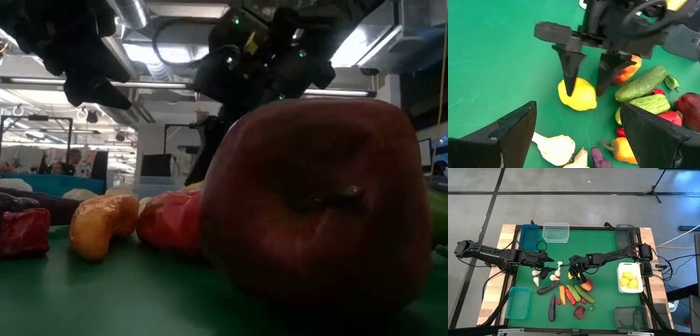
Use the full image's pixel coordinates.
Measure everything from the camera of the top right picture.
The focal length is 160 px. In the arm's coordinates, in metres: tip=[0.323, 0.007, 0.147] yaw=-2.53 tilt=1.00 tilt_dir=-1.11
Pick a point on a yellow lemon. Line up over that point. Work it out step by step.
Yellow lemon: at (577, 94)
Going straight down, the gripper lands at: (550, 151)
Error right in the image ≈ 0.037 m
Error up in the image ≈ 0.088 m
Image right, in the arm's axes = (cos(yaw), sin(yaw)) = (cos(-2.53), sin(-2.53)) = (-0.819, -0.574)
Image up, in the arm's axes = (-sin(yaw), cos(yaw)) = (0.574, -0.819)
Move = error right × image right + error up × image up = 0.037 × (-0.819, -0.574) + 0.088 × (0.574, -0.819) = (0.020, -0.093) m
New position = tip + move = (0.323, 0.007) + (0.020, -0.093) = (0.343, -0.086) m
Length of the move = √(0.020² + (-0.093)²) = 0.095 m
Lined up before moving (within 0.02 m)? 0.095 ≥ 0.02, so no
